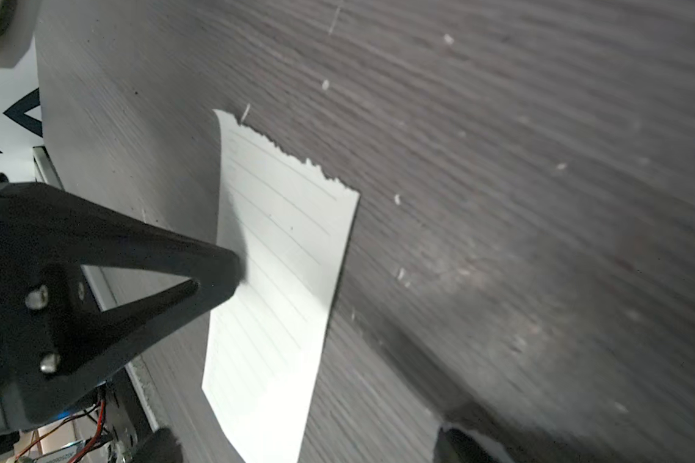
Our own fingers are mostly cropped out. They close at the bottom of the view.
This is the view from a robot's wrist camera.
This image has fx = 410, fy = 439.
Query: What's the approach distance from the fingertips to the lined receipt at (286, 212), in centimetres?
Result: The approach-axis offset between the TCP and the lined receipt at (286, 212) is 5.6 cm.
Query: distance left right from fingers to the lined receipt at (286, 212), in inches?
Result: The lateral move that lines the hand up with the lined receipt at (286, 212) is 0.5 in to the left.
